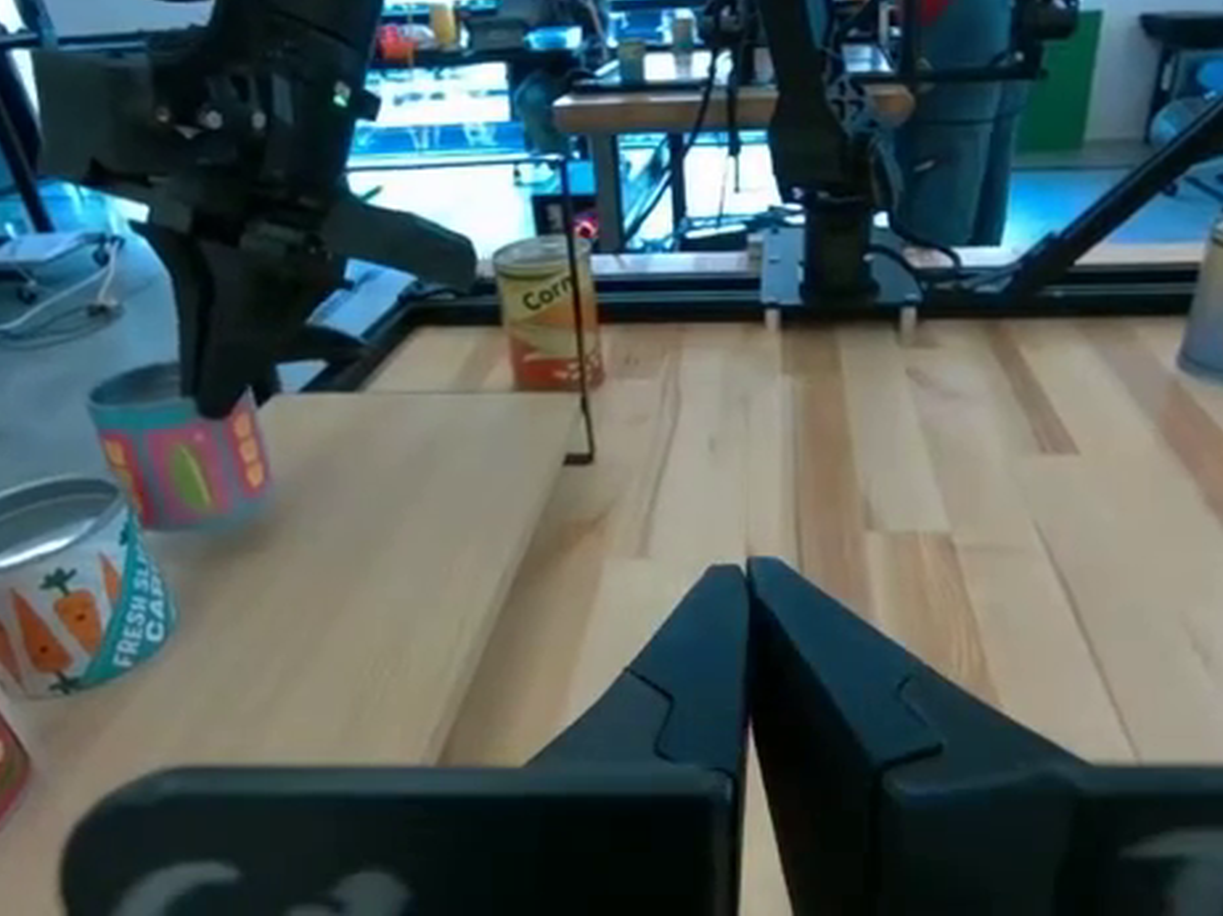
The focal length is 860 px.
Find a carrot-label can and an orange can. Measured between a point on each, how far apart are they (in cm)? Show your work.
Carrot-label can: at (35, 559), depth ~ 28.9 cm
Orange can: at (541, 289), depth ~ 56.3 cm
Gap across the image ~ 19.6 cm
Depth gap = 56.3 - 28.9 = 27.4 cm
Total distance = sqrt(gap across the image**2 + depth gap**2) = sqrt(19.6**2 + 27.4**2) = 33.7 cm
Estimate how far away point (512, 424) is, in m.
0.479
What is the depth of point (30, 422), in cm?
245.6
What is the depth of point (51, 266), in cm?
340.5
